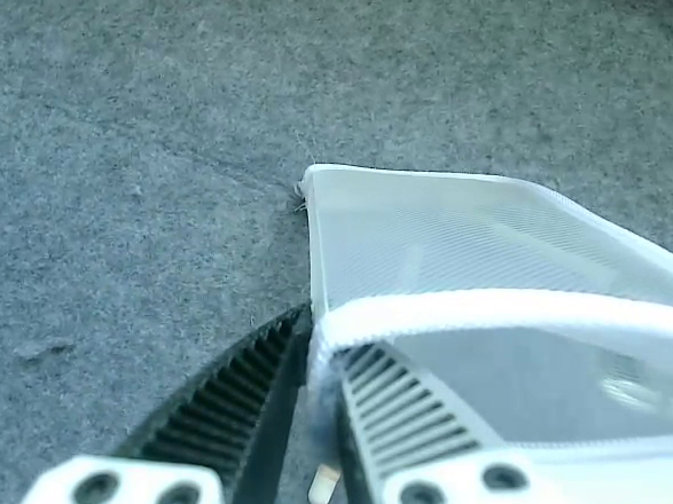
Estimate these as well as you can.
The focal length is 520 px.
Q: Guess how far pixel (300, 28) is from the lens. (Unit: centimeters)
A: ~31.8 centimeters
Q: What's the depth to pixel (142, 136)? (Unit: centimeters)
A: ~30.2 centimeters
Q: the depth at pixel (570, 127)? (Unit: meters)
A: ~0.308 meters
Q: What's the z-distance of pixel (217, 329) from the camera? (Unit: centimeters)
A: ~28.1 centimeters
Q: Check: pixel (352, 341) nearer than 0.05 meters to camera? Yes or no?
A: No
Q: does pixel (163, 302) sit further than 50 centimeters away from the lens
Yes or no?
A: No
